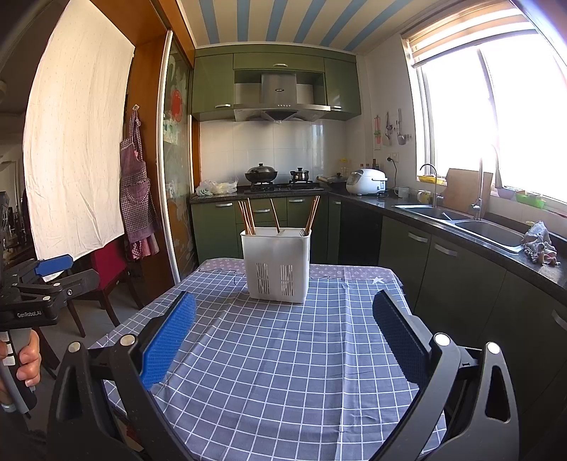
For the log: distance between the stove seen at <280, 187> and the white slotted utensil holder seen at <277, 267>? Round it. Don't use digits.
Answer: One hundred seventy-eight centimetres
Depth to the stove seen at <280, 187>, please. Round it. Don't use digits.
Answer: Two hundred fifteen centimetres
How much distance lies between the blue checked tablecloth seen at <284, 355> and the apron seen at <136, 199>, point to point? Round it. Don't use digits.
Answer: One hundred thirty-three centimetres
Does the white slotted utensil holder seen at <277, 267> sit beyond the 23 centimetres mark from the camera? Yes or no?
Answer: Yes
